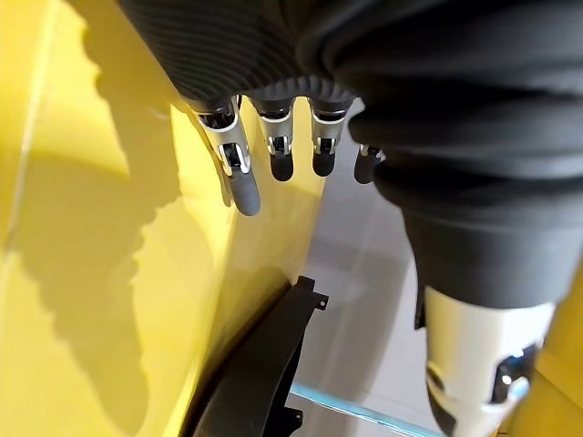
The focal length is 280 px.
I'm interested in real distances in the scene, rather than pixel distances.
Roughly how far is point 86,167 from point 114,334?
0.245ft

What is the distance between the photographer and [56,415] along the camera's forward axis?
0.106m

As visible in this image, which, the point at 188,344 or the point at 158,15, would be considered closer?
the point at 158,15

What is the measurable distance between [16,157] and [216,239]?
11.2 cm

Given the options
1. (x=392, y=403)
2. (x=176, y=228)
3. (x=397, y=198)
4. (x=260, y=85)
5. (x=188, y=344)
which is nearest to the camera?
(x=397, y=198)

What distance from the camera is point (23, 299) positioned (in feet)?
0.287

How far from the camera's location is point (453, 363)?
6.7 cm

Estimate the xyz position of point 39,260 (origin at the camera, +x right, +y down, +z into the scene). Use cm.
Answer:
(-8.0, 0.8, 8.9)

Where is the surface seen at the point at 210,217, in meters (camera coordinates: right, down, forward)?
(-0.052, -0.011, 0.171)

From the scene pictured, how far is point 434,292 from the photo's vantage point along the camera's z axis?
0.065 m

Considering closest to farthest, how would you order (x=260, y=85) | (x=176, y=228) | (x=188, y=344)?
(x=260, y=85) → (x=176, y=228) → (x=188, y=344)

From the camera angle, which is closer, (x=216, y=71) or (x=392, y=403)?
(x=216, y=71)

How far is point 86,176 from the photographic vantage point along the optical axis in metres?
0.094

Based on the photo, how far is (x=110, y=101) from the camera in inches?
3.75

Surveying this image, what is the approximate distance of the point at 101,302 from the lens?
0.115m

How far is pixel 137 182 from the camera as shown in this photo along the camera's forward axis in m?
0.111

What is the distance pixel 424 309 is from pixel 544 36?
0.056 m

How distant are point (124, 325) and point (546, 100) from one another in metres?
0.157

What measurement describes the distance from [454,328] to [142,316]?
0.444ft

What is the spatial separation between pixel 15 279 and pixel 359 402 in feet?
2.685

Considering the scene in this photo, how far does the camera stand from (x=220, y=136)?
0.404 feet

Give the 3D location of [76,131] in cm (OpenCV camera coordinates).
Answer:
(-6.8, -3.2, 8.8)

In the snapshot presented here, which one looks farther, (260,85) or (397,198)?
(260,85)
